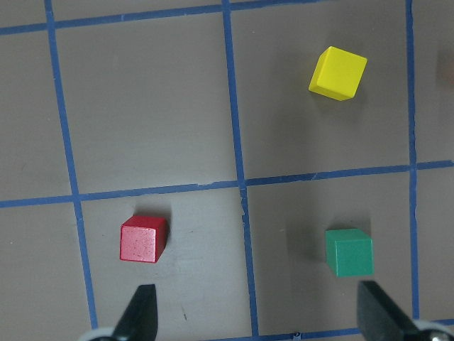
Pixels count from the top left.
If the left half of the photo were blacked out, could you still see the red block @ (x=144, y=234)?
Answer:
No
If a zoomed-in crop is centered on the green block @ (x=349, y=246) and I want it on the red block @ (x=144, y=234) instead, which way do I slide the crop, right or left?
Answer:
Left
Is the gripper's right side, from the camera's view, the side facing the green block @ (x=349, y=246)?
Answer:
Yes
